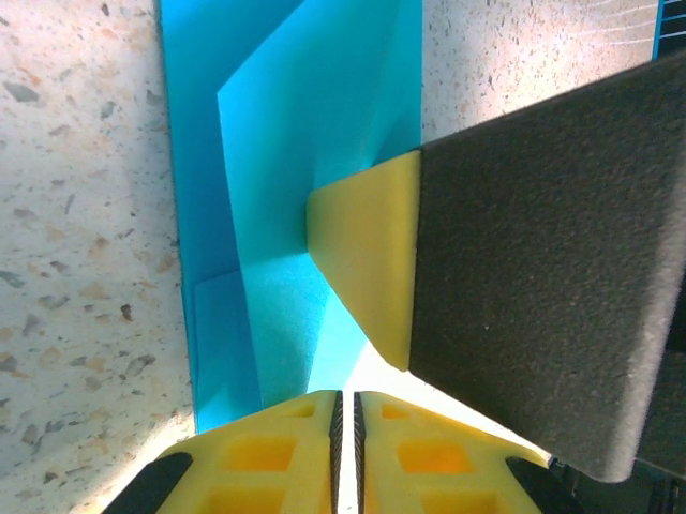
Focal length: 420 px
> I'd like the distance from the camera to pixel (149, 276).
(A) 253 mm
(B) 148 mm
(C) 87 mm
(C) 87 mm
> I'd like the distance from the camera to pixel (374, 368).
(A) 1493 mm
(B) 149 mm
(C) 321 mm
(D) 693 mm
(B) 149 mm
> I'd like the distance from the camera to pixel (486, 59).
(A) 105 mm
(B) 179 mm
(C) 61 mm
(B) 179 mm
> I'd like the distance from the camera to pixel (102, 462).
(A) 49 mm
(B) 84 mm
(B) 84 mm
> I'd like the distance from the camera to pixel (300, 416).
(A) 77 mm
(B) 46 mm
(A) 77 mm
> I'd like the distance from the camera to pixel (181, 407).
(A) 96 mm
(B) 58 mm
(A) 96 mm
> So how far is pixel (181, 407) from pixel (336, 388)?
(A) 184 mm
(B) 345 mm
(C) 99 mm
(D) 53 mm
(D) 53 mm
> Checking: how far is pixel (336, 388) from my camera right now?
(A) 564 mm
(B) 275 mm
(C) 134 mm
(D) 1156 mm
(C) 134 mm
